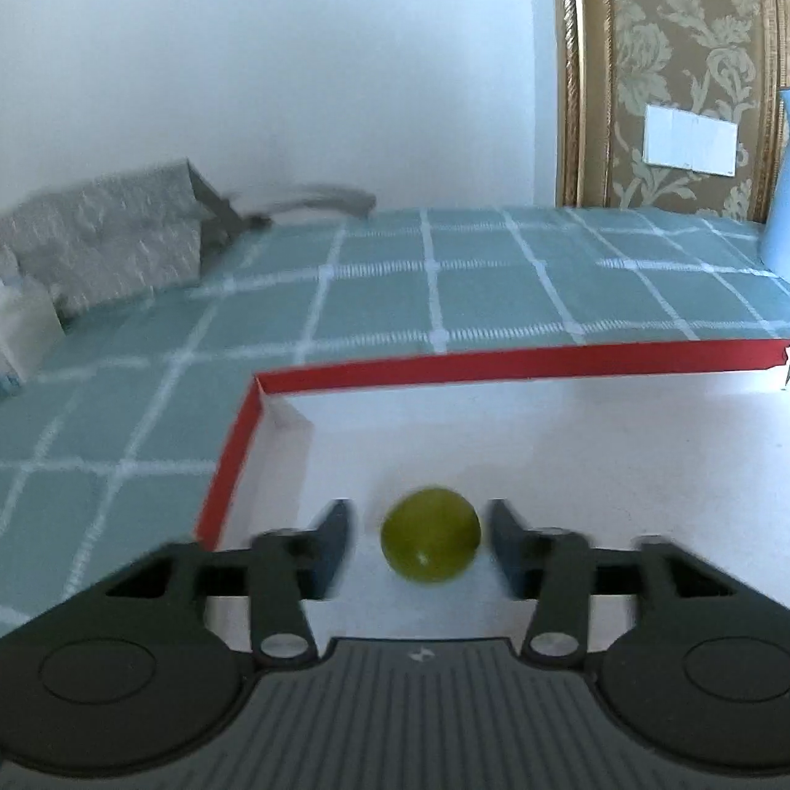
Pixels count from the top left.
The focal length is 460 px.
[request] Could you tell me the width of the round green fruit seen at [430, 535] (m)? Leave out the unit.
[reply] 0.032
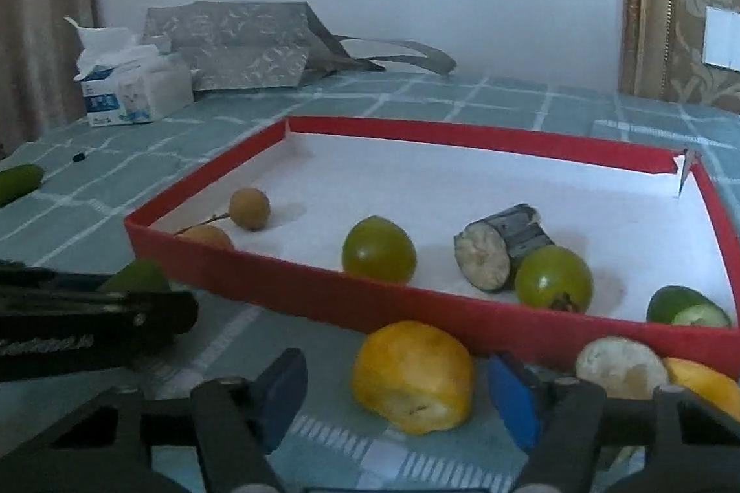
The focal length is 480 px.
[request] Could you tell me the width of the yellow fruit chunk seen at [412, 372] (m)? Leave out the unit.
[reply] 0.043
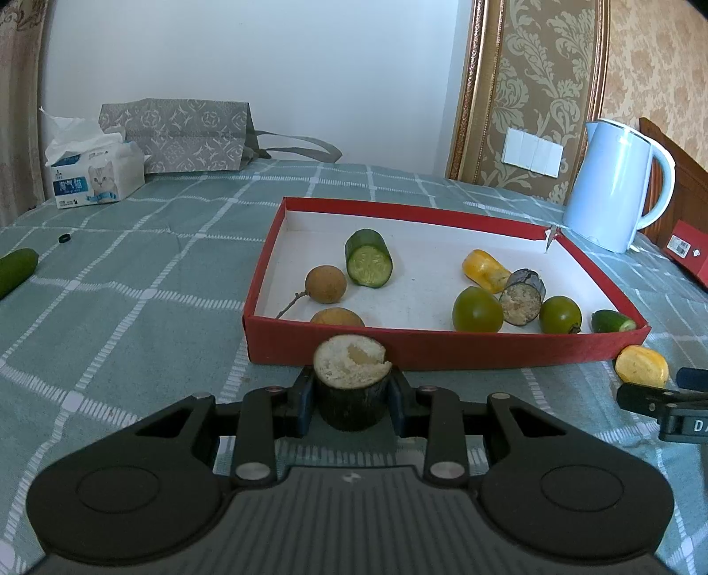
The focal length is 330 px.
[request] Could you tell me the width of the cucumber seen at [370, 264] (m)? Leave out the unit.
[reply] 0.032
